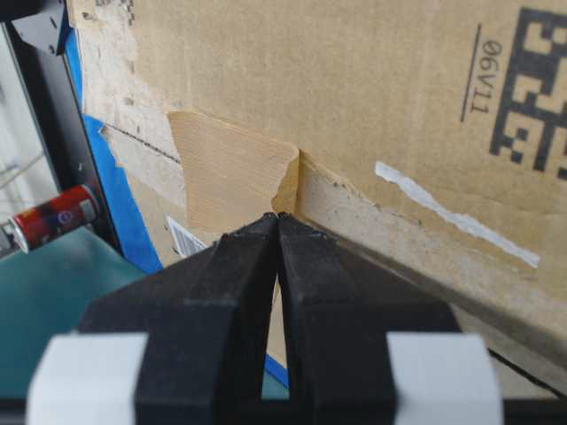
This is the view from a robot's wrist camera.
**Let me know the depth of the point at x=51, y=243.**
Roughly 68.9 centimeters

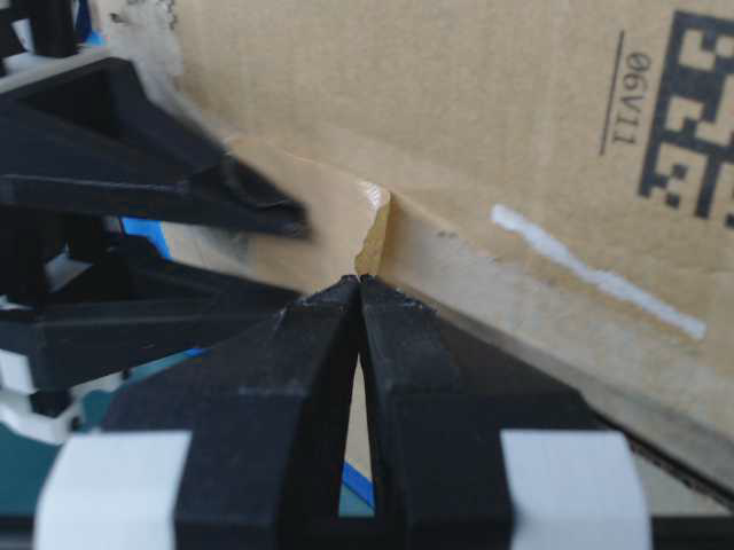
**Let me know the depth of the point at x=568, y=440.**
Roughly 6.7 centimeters

